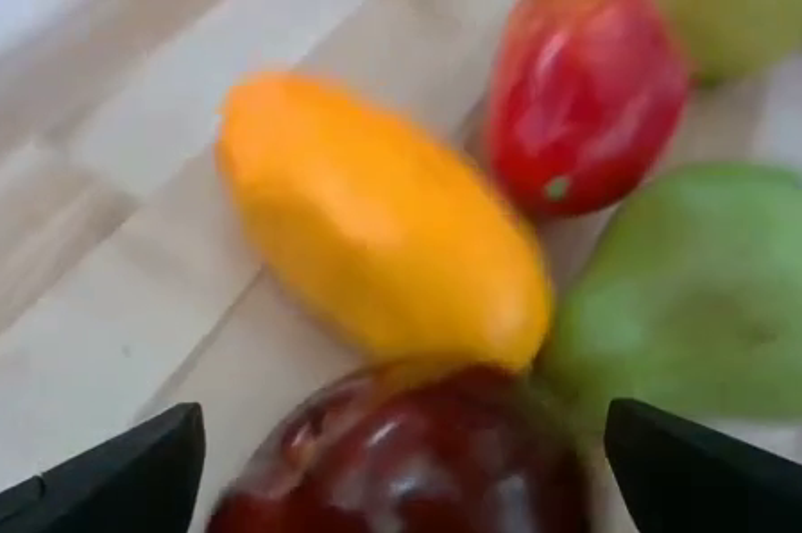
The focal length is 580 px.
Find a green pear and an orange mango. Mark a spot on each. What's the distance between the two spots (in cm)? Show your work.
Green pear: pixel (733, 288), depth ~ 13.0 cm
Orange mango: pixel (375, 215), depth ~ 13.6 cm
Gap across the image ~ 8.3 cm
Depth gap = 13.6 - 13.0 = 0.6 cm
Total distance = sqrt(gap across the image**2 + depth gap**2) = sqrt(8.3**2 + 0.6**2) = 8.3 cm
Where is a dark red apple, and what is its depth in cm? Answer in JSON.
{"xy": [401, 521], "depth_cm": 8.6}
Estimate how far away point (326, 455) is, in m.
0.093
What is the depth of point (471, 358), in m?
0.135
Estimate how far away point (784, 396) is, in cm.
13.3
